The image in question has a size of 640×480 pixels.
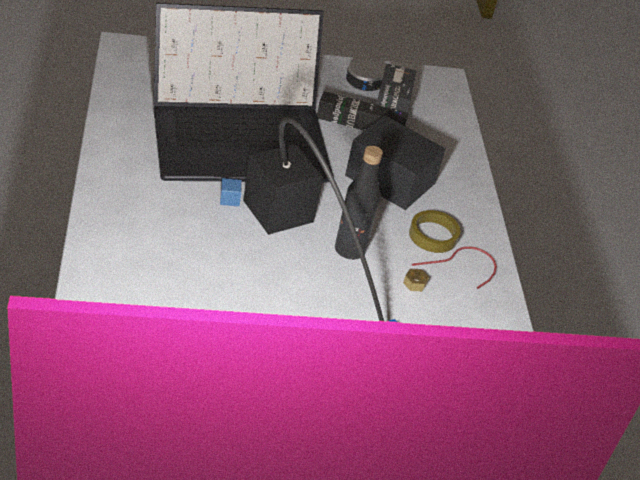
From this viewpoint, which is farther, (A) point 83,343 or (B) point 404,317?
(B) point 404,317

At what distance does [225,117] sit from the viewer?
222.8 centimetres

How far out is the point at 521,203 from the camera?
330.1 centimetres

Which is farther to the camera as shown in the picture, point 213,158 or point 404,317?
point 213,158

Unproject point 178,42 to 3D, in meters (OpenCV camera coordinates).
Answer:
(-0.285, -0.397, 2.182)

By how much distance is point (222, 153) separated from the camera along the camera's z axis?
7.026ft

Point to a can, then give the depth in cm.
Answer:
(365,75), 238.1 cm

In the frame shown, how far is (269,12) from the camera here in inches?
86.58

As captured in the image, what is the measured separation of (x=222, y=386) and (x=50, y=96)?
2107 millimetres

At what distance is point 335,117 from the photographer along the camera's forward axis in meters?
2.283

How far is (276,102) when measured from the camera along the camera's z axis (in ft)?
7.458

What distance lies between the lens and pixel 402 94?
7.477ft

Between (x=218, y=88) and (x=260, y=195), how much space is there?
0.351m

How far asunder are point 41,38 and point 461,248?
201.1 cm

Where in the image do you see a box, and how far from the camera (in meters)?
[396,87], 2.295 meters

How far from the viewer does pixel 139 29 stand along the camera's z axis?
366.9 cm

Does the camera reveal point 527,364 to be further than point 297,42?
No

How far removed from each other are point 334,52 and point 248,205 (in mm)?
1814

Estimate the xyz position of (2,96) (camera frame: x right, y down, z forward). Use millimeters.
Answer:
(-962, -435, 3288)
